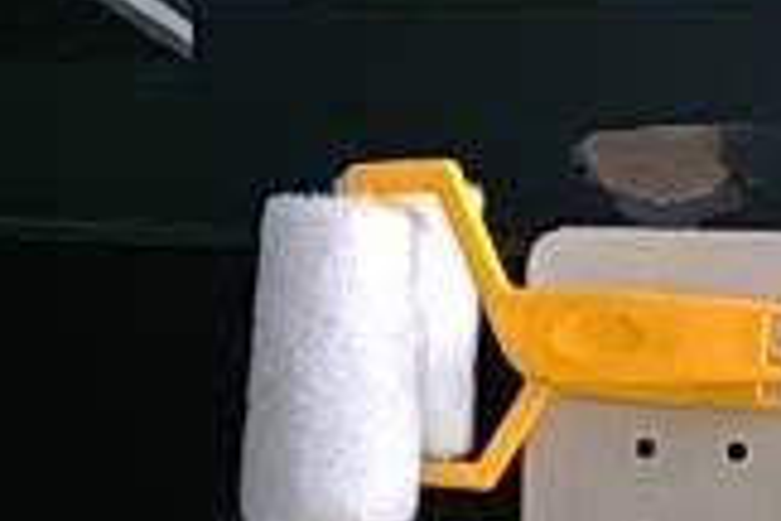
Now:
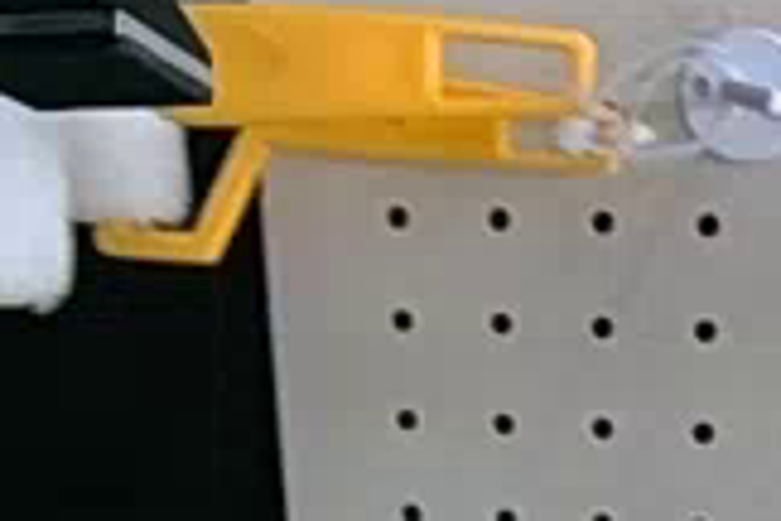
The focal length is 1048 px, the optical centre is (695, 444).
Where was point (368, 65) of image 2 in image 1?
[714, 340]
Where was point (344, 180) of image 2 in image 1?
[605, 418]
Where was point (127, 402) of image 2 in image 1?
out of view
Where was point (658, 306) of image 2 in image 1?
out of view
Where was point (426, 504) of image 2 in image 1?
out of view
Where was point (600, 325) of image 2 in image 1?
out of view
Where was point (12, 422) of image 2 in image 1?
out of view
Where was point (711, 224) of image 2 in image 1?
out of view
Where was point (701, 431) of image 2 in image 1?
out of view
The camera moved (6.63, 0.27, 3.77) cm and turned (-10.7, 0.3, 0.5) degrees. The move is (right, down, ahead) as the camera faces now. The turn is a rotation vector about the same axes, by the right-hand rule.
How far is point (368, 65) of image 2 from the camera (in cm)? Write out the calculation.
In image 1: (714, 340)
Lens distortion: small
Without the rotation = (714, 340) rotated by (10.7, -0.3, -0.5) degrees = (707, 136)
Disparity in x = 707 - 368 = 339 px
Pixels from centre = 707 - 695 = 12 px
Depth = (focal length * move right - pixels from centre * move ahead) / disparity = (1048 * 6.63 - 12 * 3.77) / 339 = (6948.24 - 45.24) / 339 = 6903 / 339 = 20.4 cm
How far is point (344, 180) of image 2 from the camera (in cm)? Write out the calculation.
In image 1: (605, 418)
Lens distortion: small
Without the rotation = (605, 418) rotated by (10.7, -0.3, -0.5) degrees = (596, 220)
Disparity in x = 596 - 344 = 252 px
Pixels from centre = 596 - 695 = -99 px
Depth = (focal length * move right - pixels from centre * move ahead) / disparity = (1048 * 6.63 - (-99) * 3.77) / 252 = (6948.24 - (-373.23)) / 252 = 7321.47 / 252 = 29.1 cm
